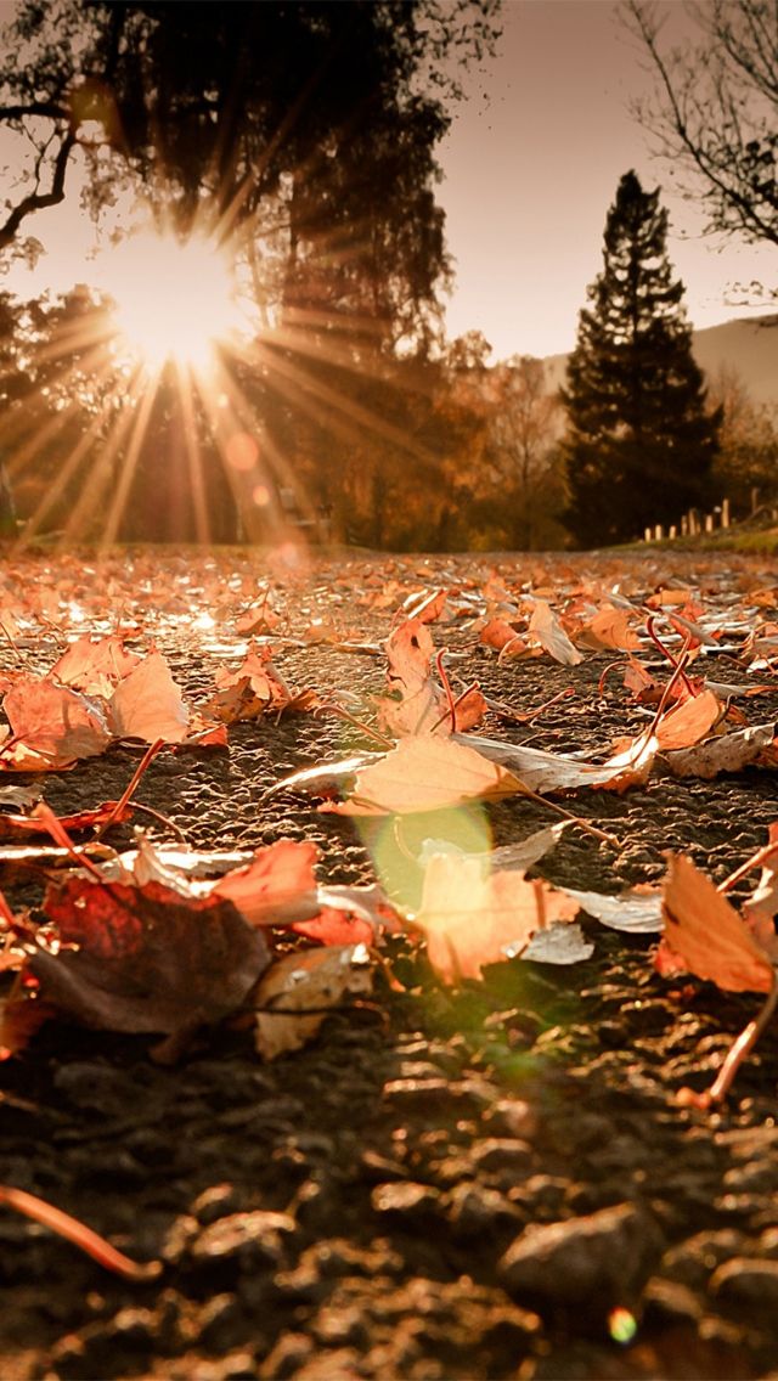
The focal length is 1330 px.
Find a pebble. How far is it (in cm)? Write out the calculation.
Location: (584, 1258)
Edge pixels: (501, 1277), (660, 1241)
Apparent span = √((660 − 501)² + (1277 − 1241)²) = 163 px
True span ≈ 2.2 cm
Depth = focal length × true span / apparent span = 1330 × 2.2 / 163 = 18.0 cm
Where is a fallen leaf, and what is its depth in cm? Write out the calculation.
Location: (145, 957)
Edge pixels: (38, 948), (264, 968)
Apparent span = √((264 − 38)² + (968 − 948)²) = 227 px
True span ≈ 4.0 cm
Depth = focal length × true span / apparent span = 1330 × 4.0 / 227 = 23.4 cm
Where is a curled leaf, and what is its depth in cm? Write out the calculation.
Location: (306, 995)
Edge pixels: (255, 1038), (364, 946)
Apparent span = √((364 − 255)² + (1038 − 946)²) = 143 px
True span ≈ 2.5 cm
Depth = focal length × true span / apparent span = 1330 × 2.5 / 143 = 23.3 cm
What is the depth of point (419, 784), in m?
0.339
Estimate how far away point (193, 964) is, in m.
0.234
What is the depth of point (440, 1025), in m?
0.234
